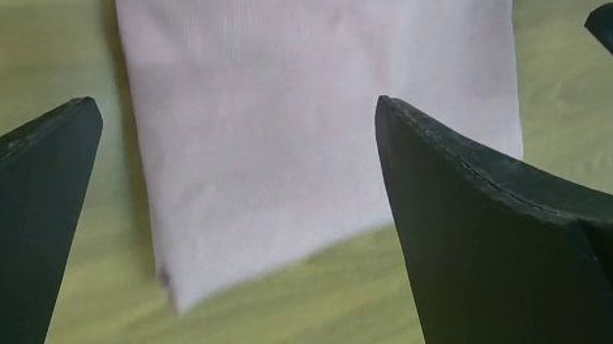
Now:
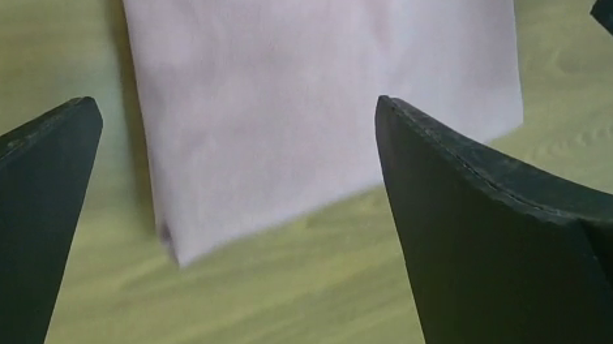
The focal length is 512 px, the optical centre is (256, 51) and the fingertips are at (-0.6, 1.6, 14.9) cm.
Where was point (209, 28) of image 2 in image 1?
[209, 76]
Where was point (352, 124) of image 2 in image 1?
[354, 167]
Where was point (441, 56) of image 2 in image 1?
[441, 96]
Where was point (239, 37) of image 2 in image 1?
[239, 85]
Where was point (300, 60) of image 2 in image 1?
[301, 106]
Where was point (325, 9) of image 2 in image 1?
[325, 56]
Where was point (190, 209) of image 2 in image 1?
[189, 253]
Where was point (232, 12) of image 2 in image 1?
[232, 61]
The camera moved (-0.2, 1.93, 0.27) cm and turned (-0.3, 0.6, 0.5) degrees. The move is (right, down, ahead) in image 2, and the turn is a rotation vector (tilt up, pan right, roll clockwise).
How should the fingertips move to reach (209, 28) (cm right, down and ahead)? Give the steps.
Same point in image 1: (209, 76)
Lens distortion: small
Without the rotation = (209, 76) rotated by (0.3, -0.6, -0.5) degrees = (204, 74)
Shift in y = 74 − 28 = 46 px
Pixels from centre = 74 − 51 = 23 px
Depth = (focal length × move down − pixels from centre × move ahead) / shift = (512 × 1.93 − 23 × 0.27) / 46 = (988.16 − 6.21) / 46 = 981.95 / 46 = 21.3 cm
Right of the camera = (x − centre x) × depth / focal length = (209 − 256) × 21.3 / 512 = -2.0 cm
Down from the camera = (y − centre y) × depth / focal length = (28 − 51) × 21.3 / 512 = -1.0 cm
From the fingertips = (right, down, depth) − fingertips = (-2.0, -1.0, 21.3) − (-0.6, 1.6, 14.9) = (-1.4, -2.6, 6.4) cm
Between the fingers? no
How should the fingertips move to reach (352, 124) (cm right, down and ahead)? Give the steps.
Same point in image 1: (354, 167)
Lens distortion: small
Without the rotation = (354, 167) rotated by (0.3, -0.6, -0.5) degrees = (349, 163)
Shift in y = 163 − 124 = 39 px
Pixels from centre = 163 − 51 = 112 px
Depth = (focal length × move down − pixels from centre × move ahead) / shift = (512 × 1.93 − 112 × 0.27) / 39 = (988.16 − 30.24) / 39 = 957.92 / 39 = 24.6 cm
Right of the camera = (x − centre x) × depth / focal length = (352 − 256) × 24.6 / 512 = 4.6 cm
Down from the camera = (y − centre y) × depth / focal length = (124 − 51) × 24.6 / 512 = 3.5 cm
From the fingertips = (right, down, depth) − fingertips = (4.6, 3.5, 24.6) − (-0.6, 1.6, 14.9) = (5.2, 1.9, 9.7) cm
Between the fingers? no
